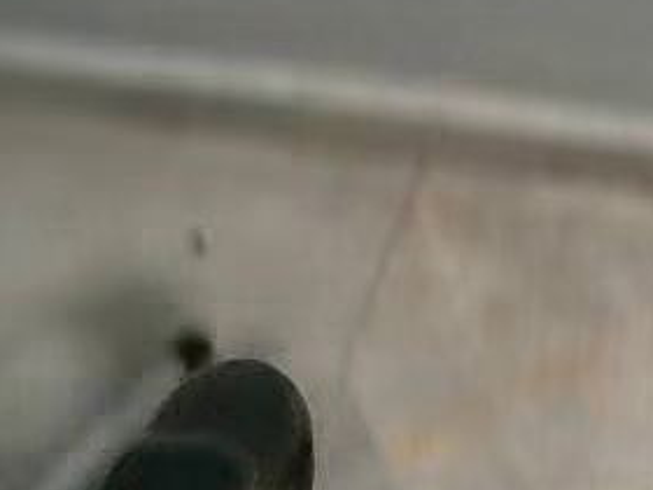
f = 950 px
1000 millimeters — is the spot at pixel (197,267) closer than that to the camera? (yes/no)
yes
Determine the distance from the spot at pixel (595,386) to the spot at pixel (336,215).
224 millimeters
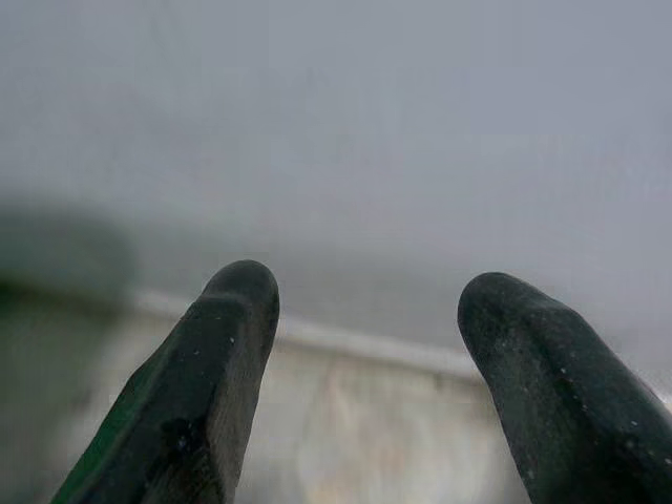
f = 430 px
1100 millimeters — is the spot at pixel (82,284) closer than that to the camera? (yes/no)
yes
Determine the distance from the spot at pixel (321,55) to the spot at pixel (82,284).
714 millimeters
